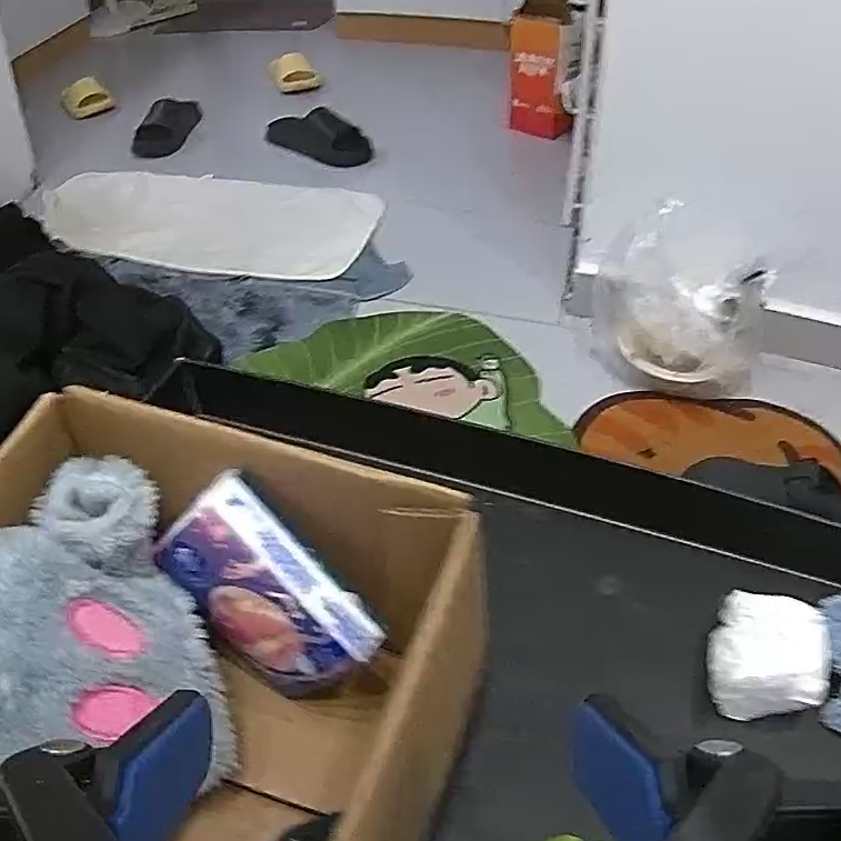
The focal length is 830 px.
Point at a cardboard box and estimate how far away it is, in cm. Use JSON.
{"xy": [537, 28], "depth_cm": 147.1}
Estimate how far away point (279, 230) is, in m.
1.373
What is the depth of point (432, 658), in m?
0.212
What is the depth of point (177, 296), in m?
1.257
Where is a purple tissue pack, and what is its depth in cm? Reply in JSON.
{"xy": [253, 580], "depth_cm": 25.5}
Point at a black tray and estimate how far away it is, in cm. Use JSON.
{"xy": [611, 564], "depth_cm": 33.5}
